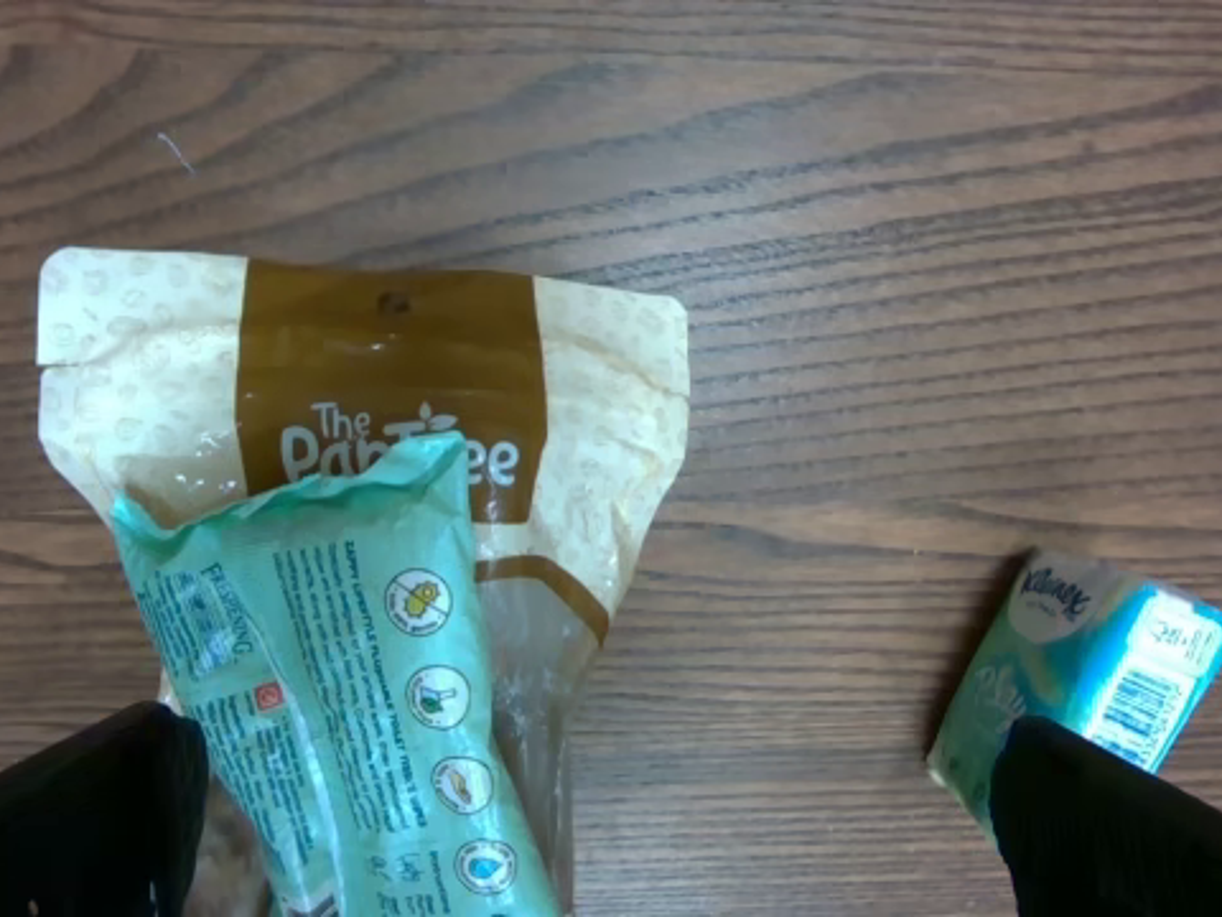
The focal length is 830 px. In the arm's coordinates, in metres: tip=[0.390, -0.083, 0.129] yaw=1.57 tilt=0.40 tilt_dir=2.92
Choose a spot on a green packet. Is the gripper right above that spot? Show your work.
Green packet: at (309, 602)
Where the gripper would land: (545, 572)
Offset right in the image ≈ -0.047 m
Offset up in the image ≈ 0.002 m
Image right, in the arm's axes = (cos(yaw), sin(yaw)) = (cos(1.57), sin(1.57)) = (0.001, 1.000)
Image up, in the arm's axes = (-sin(yaw), cos(yaw)) = (-1.000, 0.001)
Move = offset right × image right + offset up × image up = -0.047 × (0.001, 1.000) + 0.002 × (-1.000, 0.001) = (-0.002, -0.047) m
Goal = tip + move = (0.390, -0.083) + (-0.002, -0.047) = (0.388, -0.130) m
Distance to move = √((-0.002)² + (-0.047)²) = 0.047 m
Lined up (within 0.02 m)? 0.047 ≥ 0.02, so no
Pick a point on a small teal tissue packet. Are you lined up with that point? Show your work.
Small teal tissue packet: at (1101, 658)
Where the gripper would land: (545, 572)
Offset right in the image ≈ 0.131 m
Offset up in the image ≈ -0.018 m
Image right, in the arm's axes = (cos(yaw), sin(yaw)) = (cos(1.57), sin(1.57)) = (0.001, 1.000)
Image up, in the arm's axes = (-sin(yaw), cos(yaw)) = (-1.000, 0.001)
Move = offset right × image right + offset up × image up = 0.131 × (0.001, 1.000) + (-0.018) × (-1.000, 0.001) = (0.018, 0.131) m
Goal = tip + move = (0.390, -0.083) + (0.018, 0.131) = (0.408, 0.048) m
Distance to move = √(0.018² + 0.131²) = 0.132 m
Lined up (within 0.02 m)? 0.132 ≥ 0.02, so no
